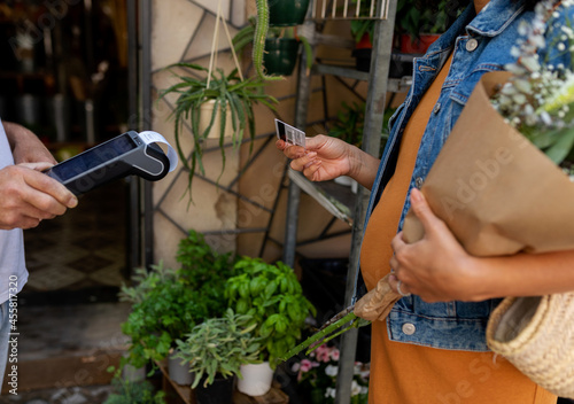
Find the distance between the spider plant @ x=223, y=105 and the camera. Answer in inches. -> ~82 inches.
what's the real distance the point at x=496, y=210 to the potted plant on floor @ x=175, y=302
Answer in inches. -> ~48 inches.
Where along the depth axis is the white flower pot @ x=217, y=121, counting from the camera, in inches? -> ~85 inches.
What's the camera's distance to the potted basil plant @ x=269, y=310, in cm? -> ~214 centimeters.
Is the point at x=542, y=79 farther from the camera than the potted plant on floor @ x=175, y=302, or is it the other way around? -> The potted plant on floor @ x=175, y=302.
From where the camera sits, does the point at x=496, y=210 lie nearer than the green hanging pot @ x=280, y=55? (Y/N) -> Y.
